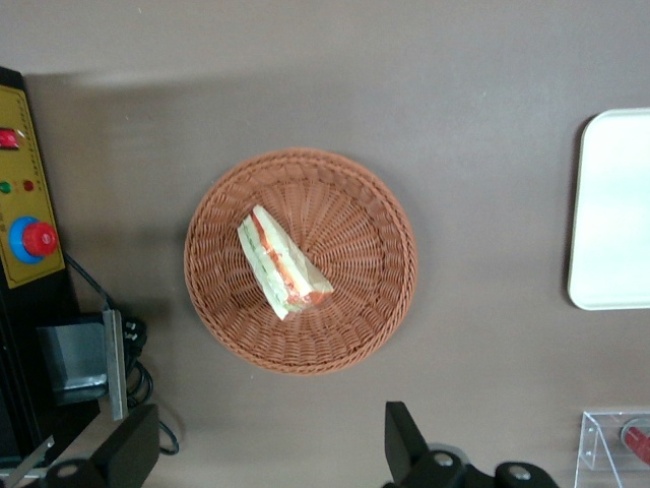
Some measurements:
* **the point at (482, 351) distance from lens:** 57 centimetres
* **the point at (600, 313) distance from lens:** 56 centimetres
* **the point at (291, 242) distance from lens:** 49 centimetres
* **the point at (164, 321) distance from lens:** 57 centimetres
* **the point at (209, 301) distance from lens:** 52 centimetres
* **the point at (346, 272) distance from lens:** 54 centimetres
